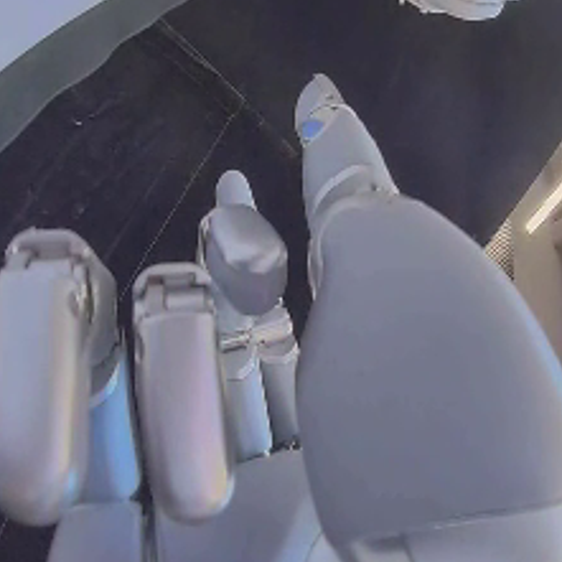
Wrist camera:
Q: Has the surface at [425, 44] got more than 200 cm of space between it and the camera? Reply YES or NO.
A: NO
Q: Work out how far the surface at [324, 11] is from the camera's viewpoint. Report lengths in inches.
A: The surface at [324, 11] appears at a camera distance of 34.8 in.
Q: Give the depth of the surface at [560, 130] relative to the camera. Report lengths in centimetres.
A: The surface at [560, 130] is at a depth of 95.8 cm.
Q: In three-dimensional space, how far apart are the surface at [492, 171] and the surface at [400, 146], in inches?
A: Going straight from the surface at [492, 171] to the surface at [400, 146] covers 15.2 in.
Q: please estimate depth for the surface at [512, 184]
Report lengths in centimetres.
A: In this image, the depth of the surface at [512, 184] is roughly 112.7 cm.
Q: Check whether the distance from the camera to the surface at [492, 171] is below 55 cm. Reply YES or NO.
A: NO
